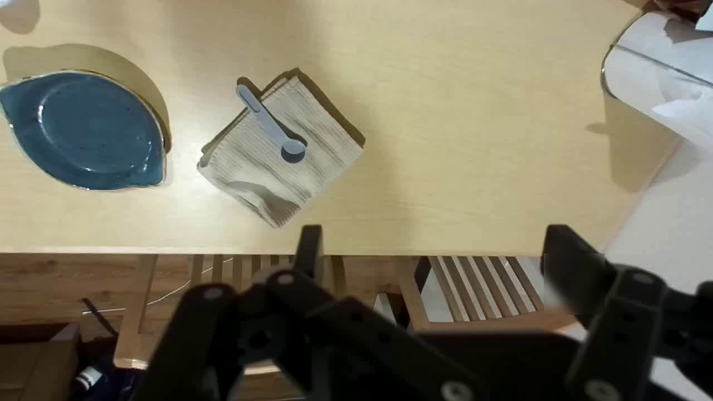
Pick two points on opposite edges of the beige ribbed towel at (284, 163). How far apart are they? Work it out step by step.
Real size ≈ 18.7 cm
Opposite edges: (239, 114), (314, 196)
Apparent size = √((314 - 239)² + (196 - 114)²) = 111 px
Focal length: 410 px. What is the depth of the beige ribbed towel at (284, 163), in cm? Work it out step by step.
Depth = focal length · real size / apparent size = 410 · 18.7 / 111 = 69.1 cm
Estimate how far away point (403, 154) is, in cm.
72.9
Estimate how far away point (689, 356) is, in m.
0.114
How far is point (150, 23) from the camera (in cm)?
53.0
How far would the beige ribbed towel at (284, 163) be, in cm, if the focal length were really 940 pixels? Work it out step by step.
Depth = focal length · real size / apparent size = 940 · 18.7 / 111 = 158.4 cm
